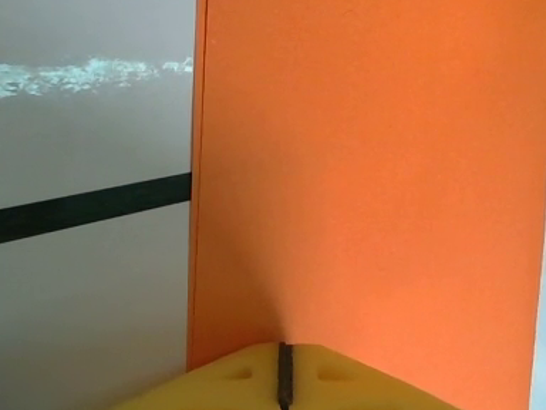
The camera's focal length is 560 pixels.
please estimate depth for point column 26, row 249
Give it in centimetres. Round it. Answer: Approximately 7 cm.
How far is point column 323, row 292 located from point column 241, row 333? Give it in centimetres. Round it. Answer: Approximately 2 cm.
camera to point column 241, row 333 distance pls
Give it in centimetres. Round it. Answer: Approximately 9 cm.
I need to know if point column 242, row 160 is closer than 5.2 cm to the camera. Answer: Nope.
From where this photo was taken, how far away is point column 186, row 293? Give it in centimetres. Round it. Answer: Approximately 8 cm.
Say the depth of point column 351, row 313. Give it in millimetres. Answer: Approximately 108 mm.
